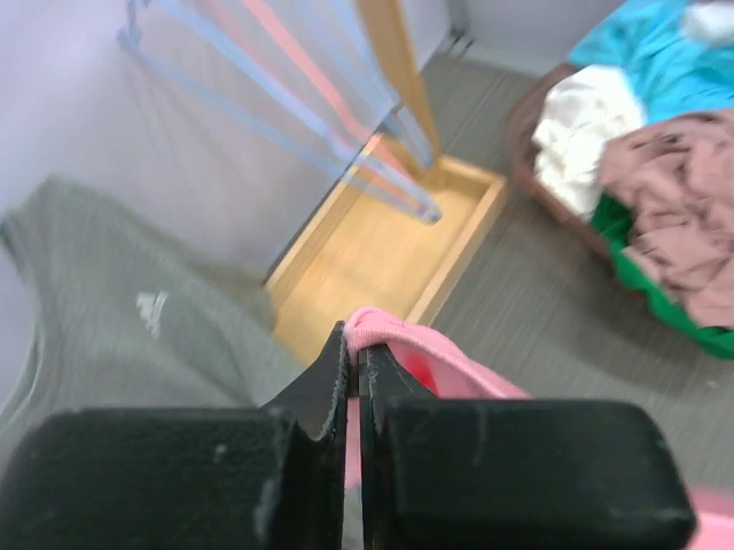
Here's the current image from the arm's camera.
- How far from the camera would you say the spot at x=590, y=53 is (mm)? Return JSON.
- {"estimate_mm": 583}
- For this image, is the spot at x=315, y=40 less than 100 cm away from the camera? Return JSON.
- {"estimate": true}
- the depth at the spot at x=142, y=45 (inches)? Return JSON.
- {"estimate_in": 18.1}
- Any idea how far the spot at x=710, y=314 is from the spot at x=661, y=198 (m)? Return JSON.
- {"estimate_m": 0.150}
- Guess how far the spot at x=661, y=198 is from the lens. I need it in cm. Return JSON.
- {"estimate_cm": 50.1}
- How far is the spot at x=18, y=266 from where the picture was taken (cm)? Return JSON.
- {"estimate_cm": 31.9}
